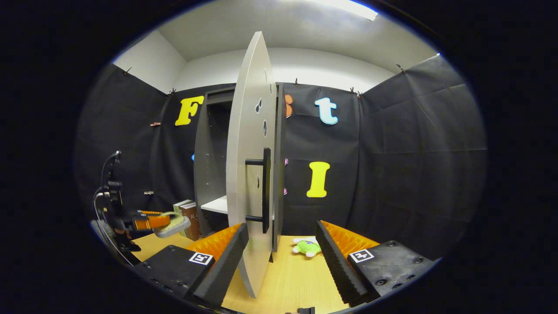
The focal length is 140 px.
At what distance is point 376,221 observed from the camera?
69.1 cm

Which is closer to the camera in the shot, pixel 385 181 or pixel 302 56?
pixel 385 181

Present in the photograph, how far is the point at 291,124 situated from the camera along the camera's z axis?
0.975 meters

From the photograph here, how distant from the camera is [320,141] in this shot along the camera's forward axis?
0.974 meters

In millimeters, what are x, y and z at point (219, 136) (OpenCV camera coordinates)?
(-311, -140, 667)

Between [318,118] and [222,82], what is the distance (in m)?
0.969

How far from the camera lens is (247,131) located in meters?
0.194

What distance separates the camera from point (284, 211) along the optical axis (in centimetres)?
93.9

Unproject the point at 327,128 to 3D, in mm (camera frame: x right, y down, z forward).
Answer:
(355, -270, 984)

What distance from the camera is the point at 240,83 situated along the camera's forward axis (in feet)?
0.534

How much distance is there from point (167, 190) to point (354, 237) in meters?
1.300

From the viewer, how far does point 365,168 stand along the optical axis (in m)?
0.901

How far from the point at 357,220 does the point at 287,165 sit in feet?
2.375

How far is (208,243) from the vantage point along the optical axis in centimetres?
8.9

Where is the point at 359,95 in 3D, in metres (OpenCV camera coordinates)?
(0.725, -0.671, 1.000)

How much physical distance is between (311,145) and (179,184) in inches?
42.68

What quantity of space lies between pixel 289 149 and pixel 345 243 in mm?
888

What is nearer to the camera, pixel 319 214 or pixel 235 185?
pixel 235 185

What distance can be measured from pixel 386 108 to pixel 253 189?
3.511ft

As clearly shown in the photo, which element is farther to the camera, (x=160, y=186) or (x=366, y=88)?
(x=366, y=88)

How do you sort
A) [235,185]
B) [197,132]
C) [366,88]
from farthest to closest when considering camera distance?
[366,88] → [197,132] → [235,185]

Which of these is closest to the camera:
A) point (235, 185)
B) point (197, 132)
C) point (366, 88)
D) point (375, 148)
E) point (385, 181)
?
point (235, 185)

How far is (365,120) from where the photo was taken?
3.065ft
